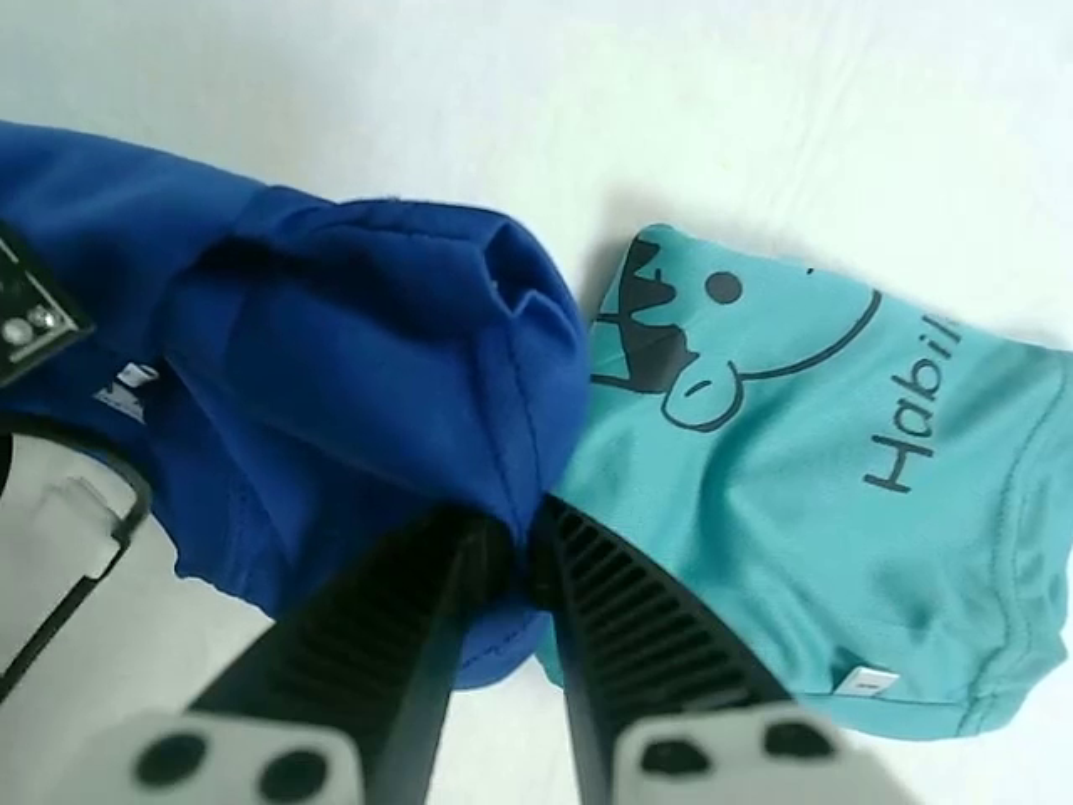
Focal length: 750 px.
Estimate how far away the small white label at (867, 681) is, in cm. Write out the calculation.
True span ≈ 1.5 cm
Edge pixels: (843, 679), (892, 685)
Span in pixels = sqrt((892 - 843)^2 + (685 - 679)^2) = 49 px
Depth = focal length * true span / span in pixels = 750 * 1.5 / 49 = 23.0 cm
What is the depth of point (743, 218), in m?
0.250
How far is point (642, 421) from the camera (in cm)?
22.9
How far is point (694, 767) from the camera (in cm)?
7.2
